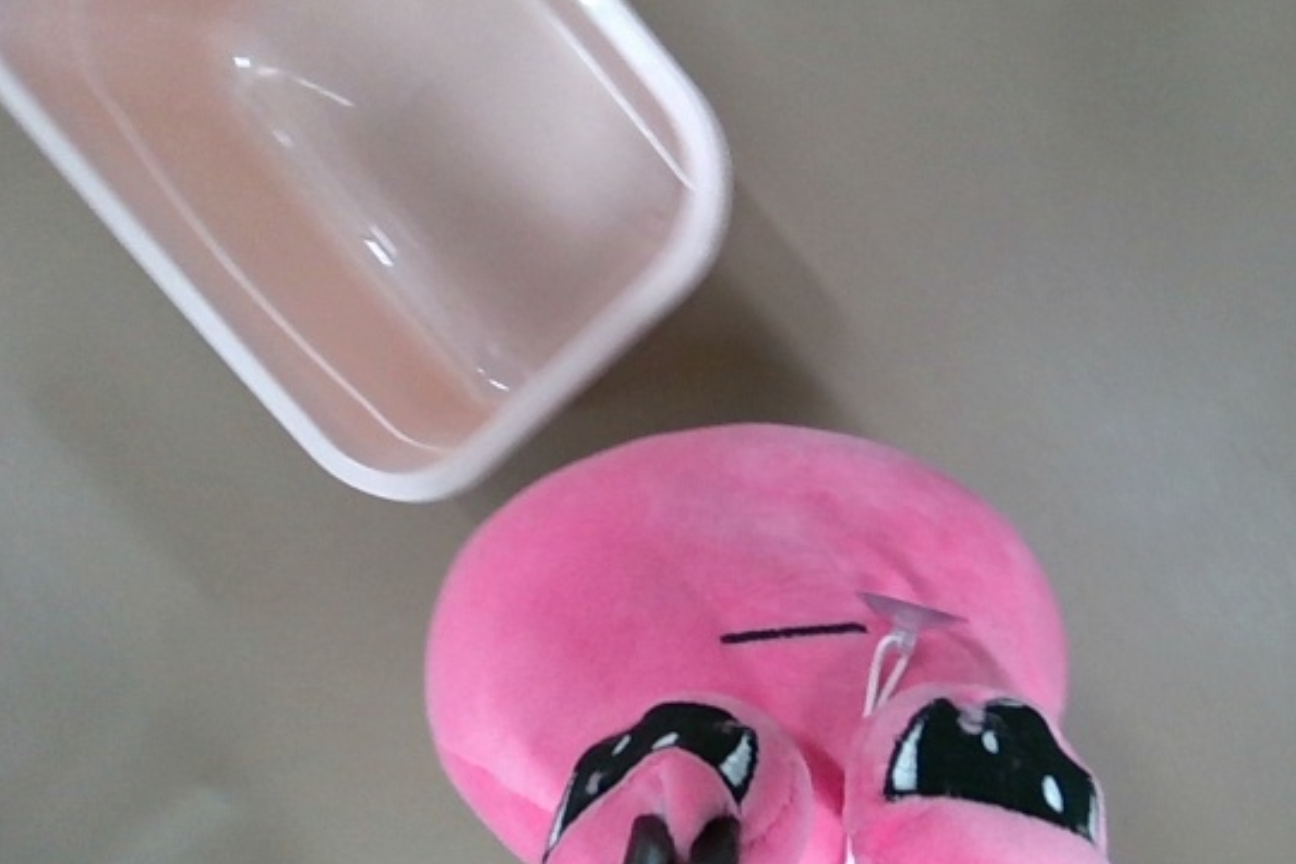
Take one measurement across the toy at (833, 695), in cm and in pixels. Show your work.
Physical size ≈ 15.7 cm
Opposite edges: (428, 648), (1060, 722)
Size in pixels = √((1060 − 428)² + (722 − 648)²) = 636 px
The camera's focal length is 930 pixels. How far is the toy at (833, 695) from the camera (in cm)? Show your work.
Distance from the camera = focal length × physical size ÷ size in pixels = 930 × 15.7 ÷ 636 = 23.0 cm
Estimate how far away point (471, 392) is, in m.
0.545
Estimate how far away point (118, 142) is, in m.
0.440
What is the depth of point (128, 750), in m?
0.653
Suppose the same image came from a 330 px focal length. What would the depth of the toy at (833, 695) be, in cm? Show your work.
Distance from the camera = focal length × physical size ÷ size in pixels = 330 × 15.7 ÷ 636 = 8.1 cm
